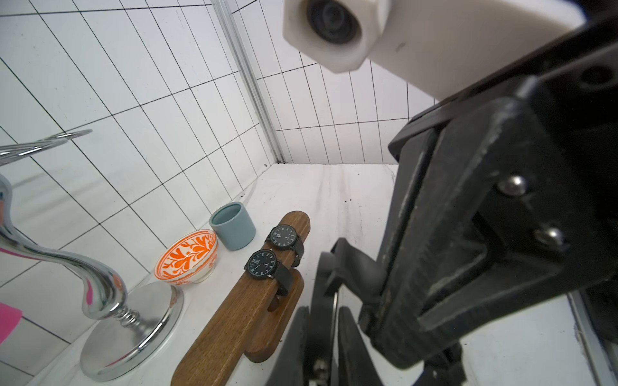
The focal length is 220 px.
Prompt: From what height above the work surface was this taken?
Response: approximately 11.5 inches

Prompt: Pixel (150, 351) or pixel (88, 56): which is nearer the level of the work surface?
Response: pixel (150, 351)

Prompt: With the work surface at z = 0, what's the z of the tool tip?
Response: approximately 7.9 inches

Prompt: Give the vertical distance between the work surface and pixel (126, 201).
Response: approximately 5.0 inches

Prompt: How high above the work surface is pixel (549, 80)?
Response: approximately 10.6 inches

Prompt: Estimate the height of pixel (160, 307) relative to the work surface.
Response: approximately 0.7 inches

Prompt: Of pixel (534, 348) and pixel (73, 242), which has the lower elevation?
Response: pixel (534, 348)

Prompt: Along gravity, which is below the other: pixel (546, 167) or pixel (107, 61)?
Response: pixel (546, 167)

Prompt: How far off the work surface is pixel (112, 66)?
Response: approximately 13.9 inches

